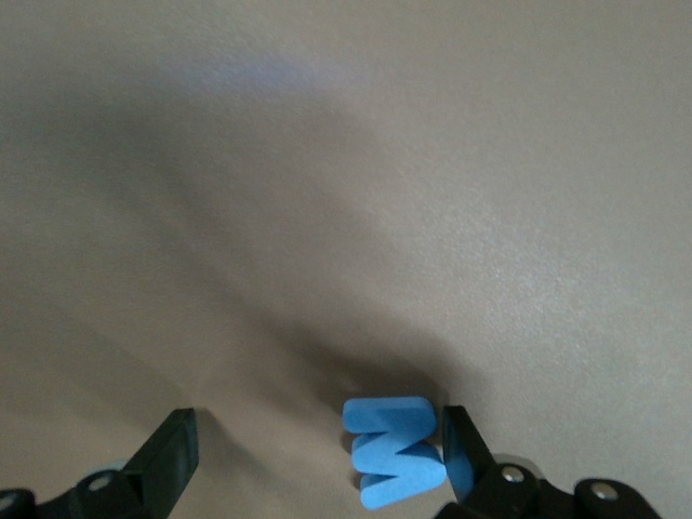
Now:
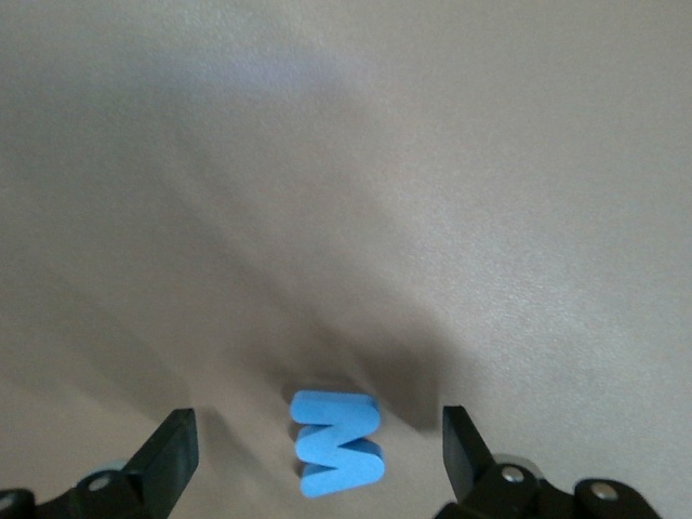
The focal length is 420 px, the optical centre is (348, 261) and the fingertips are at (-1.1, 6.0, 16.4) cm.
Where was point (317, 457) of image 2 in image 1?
[374, 467]
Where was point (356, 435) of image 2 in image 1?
[412, 440]
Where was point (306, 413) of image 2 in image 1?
[359, 422]
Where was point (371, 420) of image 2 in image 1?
[427, 422]
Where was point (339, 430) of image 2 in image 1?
[394, 436]
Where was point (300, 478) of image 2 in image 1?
[358, 490]
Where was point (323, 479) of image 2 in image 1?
[384, 489]
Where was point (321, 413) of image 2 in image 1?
[375, 420]
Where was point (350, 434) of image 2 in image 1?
[407, 439]
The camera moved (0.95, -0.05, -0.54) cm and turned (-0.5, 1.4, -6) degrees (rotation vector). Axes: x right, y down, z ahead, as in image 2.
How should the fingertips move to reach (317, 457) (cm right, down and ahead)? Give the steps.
Match in image 1: (374, 467)
Lens distortion: small
Corrected for the turn = (374, 467) rotated by (0.5, -1.4, 6) degrees = (342, 463)
Parallax in x = 342 - 317 = 25 px
Pixels from centre = 342 - 348 = -6 px
Depth = (focal length * move right - pixels from centre * move ahead) / parallax = (420 * 0.95 - (-6) * (-0.54)) / 25 = (399 - 3.24) / 25 = 395.76 / 25 = 15.8 cm
Right of the camera = (x - centre x) * depth / focal length = (317 - 348) * 15.8 / 420 = -1.2 cm
Down from the camera = (y - centre y) * depth / focal length = (457 - 261) * 15.8 / 420 = 7.4 cm
From the fingertips = (right, down, depth) - fingertips = (-1.2, 7.4, 15.8) - (-1.1, 6.0, 16.4) = (-0.1, 1.4, -0.6) cm
Between the fingers? maybe
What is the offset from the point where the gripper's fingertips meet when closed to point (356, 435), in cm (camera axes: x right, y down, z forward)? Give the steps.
Match in image 1: (412, 440)
Lens distortion: small
Corrected for the turn = (412, 440) rotated by (0.5, -1.4, 6) degrees = (383, 440)
Parallax in x = 383 - 356 = 27 px
Pixels from centre = 383 - 348 = 35 px
Depth = (focal length * move right - pixels from centre * move ahead) / parallax = (420 * 0.95 - 35 * (-0.54)) / 27 = (399 - (-18.9)) / 27 = 417.9 / 27 = 15.5 cm
Right of the camera = (x - centre x) * depth / focal length = (356 - 348) * 15.5 / 420 = 0.3 cm
Down from the camera = (y - centre y) * depth / focal length = (435 - 261) * 15.5 / 420 = 6.4 cm
From the fingertips = (right, down, depth) - fingertips = (0.3, 6.4, 15.5) - (-1.1, 6.0, 16.4) = (1.4, 0.4, -0.9) cm
Between the fingers? yes
